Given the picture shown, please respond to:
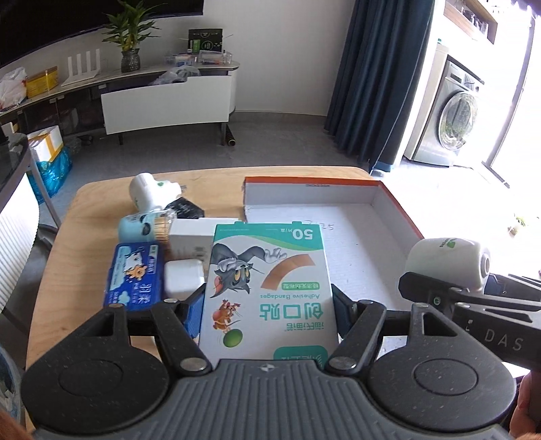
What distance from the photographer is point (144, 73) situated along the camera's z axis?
85.4cm

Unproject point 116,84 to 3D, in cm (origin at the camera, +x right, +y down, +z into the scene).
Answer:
(-69.2, -67.1, 84.5)

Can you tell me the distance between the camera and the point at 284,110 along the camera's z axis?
151.3 centimetres

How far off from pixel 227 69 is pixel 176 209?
0.973 metres

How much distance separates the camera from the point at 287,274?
0.412 feet

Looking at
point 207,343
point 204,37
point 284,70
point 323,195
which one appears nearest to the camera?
point 207,343

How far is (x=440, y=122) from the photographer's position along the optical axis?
4.080 ft

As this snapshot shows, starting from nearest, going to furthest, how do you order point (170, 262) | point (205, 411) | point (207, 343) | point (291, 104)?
point (205, 411), point (207, 343), point (170, 262), point (291, 104)

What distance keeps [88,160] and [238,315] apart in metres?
1.384

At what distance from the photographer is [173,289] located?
0.218 m

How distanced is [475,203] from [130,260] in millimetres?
1918

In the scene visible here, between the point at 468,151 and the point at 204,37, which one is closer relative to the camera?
the point at 204,37

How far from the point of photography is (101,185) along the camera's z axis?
354 millimetres

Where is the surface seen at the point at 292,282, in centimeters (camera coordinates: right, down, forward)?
(1.2, 2.5, 12.3)

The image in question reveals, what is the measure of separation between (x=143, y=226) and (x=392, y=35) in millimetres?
1278

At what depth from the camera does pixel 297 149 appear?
51.54 inches

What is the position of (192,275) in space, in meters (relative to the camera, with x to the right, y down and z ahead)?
(-0.073, 0.042, 0.232)

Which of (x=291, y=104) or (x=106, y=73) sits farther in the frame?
(x=291, y=104)

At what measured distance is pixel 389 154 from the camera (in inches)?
45.33

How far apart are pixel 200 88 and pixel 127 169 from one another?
49.4 cm

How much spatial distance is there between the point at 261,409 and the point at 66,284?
0.968ft

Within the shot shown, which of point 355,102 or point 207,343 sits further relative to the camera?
point 355,102

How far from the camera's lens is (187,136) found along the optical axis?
4.196ft
